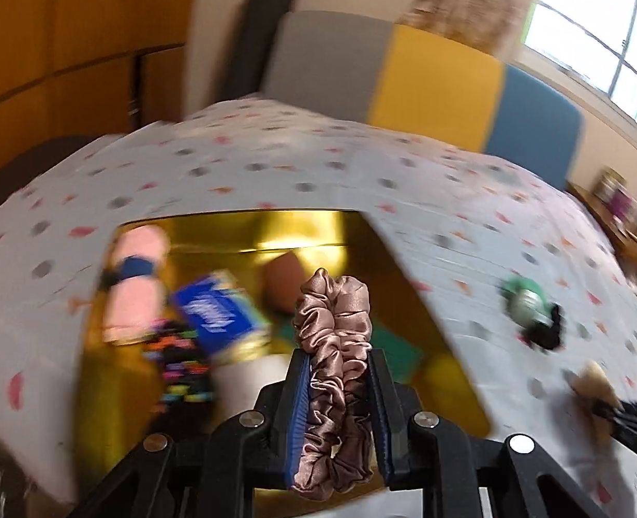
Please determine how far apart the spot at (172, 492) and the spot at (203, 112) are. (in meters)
0.901

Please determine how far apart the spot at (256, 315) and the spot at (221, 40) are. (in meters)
1.381

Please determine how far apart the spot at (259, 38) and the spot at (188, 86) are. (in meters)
0.526

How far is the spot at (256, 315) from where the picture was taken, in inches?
9.9

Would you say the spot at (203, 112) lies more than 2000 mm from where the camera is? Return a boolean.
false

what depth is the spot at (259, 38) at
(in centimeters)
93.7

